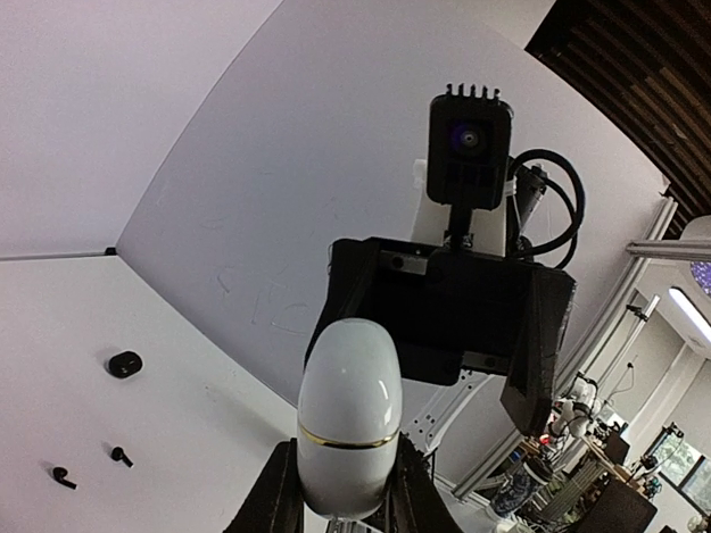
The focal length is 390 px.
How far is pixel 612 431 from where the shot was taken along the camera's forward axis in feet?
8.263

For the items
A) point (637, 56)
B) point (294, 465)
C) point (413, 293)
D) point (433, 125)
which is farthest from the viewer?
point (637, 56)

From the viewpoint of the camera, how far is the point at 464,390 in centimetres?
55.6

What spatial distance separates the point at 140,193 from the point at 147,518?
2.430 ft

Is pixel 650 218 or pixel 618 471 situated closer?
pixel 650 218

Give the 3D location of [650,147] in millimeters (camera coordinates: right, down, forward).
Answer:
(2553, -1008, 2570)

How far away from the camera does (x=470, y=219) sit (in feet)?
0.790

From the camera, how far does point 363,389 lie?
7.4cm

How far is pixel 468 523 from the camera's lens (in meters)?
0.720

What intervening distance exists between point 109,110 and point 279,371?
649 millimetres

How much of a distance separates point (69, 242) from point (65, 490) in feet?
1.926

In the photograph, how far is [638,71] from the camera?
2.056 m

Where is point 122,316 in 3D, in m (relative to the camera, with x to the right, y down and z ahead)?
(-0.442, 0.097, 0.642)

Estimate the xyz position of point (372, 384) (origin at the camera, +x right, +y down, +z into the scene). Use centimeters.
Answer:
(0.4, 2.4, 7.5)

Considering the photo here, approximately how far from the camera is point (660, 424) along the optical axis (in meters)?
3.421

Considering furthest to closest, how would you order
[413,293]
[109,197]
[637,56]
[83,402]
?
[637,56]
[109,197]
[83,402]
[413,293]

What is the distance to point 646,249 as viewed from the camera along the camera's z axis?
26.79 inches

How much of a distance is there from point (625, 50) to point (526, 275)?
302.2cm

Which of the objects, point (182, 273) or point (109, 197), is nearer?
point (109, 197)

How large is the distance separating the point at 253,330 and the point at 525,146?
28.58 inches

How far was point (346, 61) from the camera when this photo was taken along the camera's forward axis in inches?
30.78

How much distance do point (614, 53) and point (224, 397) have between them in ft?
10.383

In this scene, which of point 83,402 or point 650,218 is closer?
point 83,402
